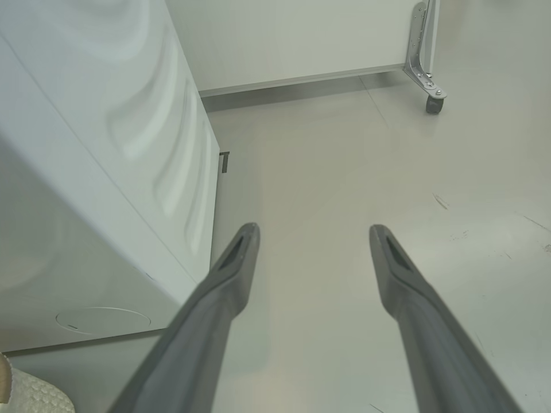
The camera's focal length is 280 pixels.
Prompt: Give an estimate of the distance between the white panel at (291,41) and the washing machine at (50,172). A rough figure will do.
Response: It's about 73 centimetres.

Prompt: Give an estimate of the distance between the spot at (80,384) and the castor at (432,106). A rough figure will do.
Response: It's about 98 centimetres.

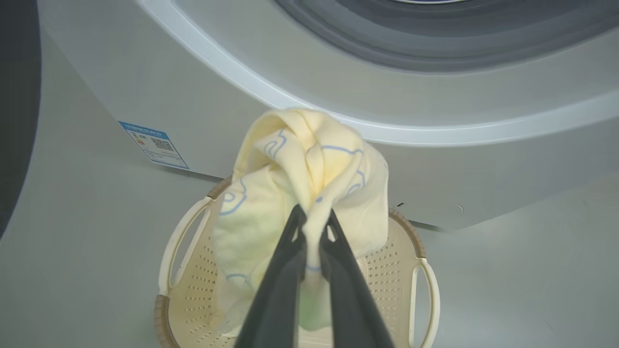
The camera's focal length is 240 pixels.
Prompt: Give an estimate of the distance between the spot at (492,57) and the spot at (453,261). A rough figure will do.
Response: It's about 42 centimetres.

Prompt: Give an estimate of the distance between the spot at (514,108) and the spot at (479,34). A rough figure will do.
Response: It's about 9 centimetres.

